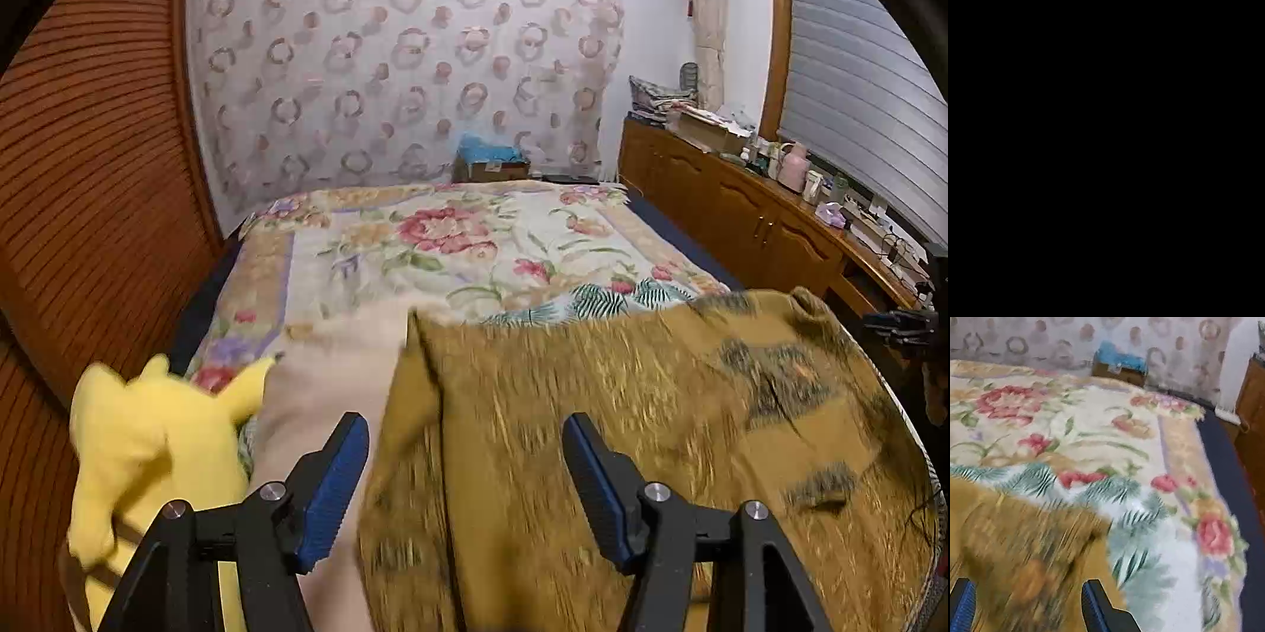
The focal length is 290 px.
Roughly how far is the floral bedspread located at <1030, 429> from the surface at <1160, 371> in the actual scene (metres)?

Looks like 1.24 m.

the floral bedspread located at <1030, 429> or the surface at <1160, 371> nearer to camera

The closer one is the floral bedspread located at <1030, 429>.

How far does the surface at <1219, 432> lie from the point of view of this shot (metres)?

About 1.16 m from the camera.

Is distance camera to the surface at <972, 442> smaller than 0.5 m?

no

